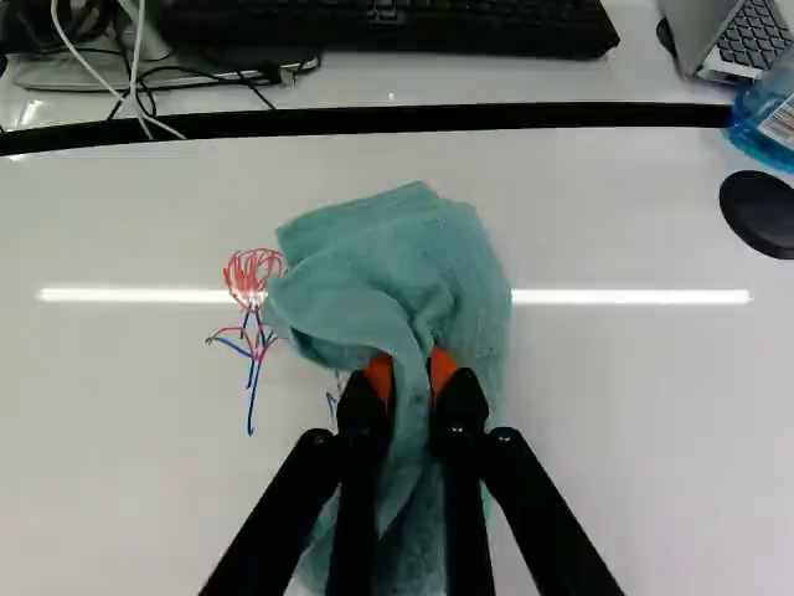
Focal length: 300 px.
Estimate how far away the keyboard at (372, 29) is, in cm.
29.1
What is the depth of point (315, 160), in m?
0.267
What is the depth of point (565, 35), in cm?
27.6
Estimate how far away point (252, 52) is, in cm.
28.6
